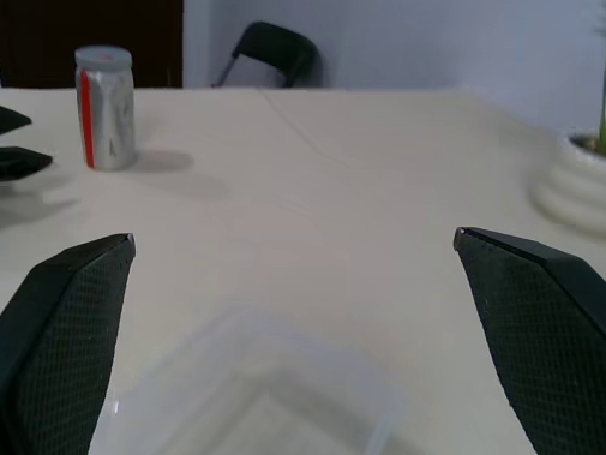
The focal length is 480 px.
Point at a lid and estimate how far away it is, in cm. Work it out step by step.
Location: (102, 58)
Edges: (76, 58), (131, 58)
Span in the image = 131 − 76 = 55 px
Physical span ≈ 4.7 cm
Depth = focal length × physical span ÷ span in the image = 480 × 4.7 ÷ 55 = 41.0 cm
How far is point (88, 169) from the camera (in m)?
0.466
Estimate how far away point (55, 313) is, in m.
0.065
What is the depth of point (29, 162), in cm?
38.1
